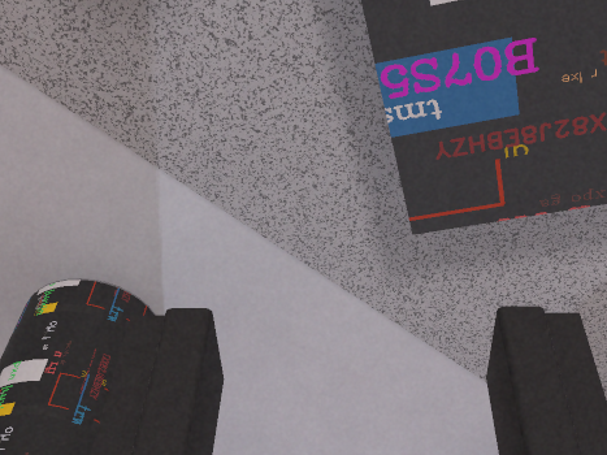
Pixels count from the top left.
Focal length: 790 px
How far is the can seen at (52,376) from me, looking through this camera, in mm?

I'd estimate 322 mm.

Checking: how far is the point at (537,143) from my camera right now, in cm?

Somewhere near 28.3 cm.

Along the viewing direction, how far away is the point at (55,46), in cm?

It's 29.6 cm away.

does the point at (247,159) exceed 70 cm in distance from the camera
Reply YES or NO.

NO.

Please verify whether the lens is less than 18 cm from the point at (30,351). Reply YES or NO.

NO.

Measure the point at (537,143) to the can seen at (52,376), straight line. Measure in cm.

20.9 cm

